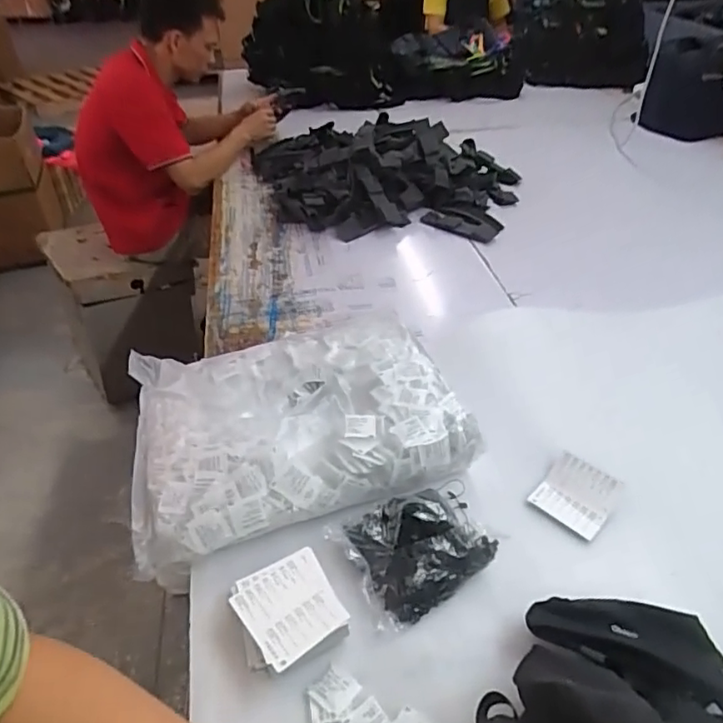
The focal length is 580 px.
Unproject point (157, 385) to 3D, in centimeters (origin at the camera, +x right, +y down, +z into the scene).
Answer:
(-30.5, 3.6, 86.5)

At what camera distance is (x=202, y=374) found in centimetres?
88.1

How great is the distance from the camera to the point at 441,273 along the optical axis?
1296 millimetres

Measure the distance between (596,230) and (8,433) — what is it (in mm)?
2104

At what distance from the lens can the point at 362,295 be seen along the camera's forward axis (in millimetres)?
1200

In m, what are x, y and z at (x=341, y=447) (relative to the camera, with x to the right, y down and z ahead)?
(-0.025, 0.111, 0.744)

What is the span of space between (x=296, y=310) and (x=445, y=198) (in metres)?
0.590

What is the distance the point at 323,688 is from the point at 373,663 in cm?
5.8

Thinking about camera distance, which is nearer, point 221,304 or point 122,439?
point 221,304

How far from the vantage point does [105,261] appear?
186.6 centimetres

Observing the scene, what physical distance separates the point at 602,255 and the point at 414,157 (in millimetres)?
637

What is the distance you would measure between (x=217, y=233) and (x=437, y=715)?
44.73 inches

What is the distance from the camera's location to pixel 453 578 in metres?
0.655

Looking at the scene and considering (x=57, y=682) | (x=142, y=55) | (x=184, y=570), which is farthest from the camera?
(x=142, y=55)

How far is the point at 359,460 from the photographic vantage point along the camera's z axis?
0.736 m

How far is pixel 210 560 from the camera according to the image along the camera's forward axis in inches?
26.79

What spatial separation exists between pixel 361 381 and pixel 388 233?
0.701m

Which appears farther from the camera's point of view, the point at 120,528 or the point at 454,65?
the point at 454,65

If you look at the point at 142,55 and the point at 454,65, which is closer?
the point at 142,55

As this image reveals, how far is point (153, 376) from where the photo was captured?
889 mm

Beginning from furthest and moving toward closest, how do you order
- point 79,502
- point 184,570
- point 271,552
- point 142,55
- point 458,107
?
point 458,107, point 79,502, point 142,55, point 184,570, point 271,552

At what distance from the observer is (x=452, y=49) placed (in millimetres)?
2528

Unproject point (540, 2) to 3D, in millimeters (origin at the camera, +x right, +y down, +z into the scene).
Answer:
(736, -1481, 2380)
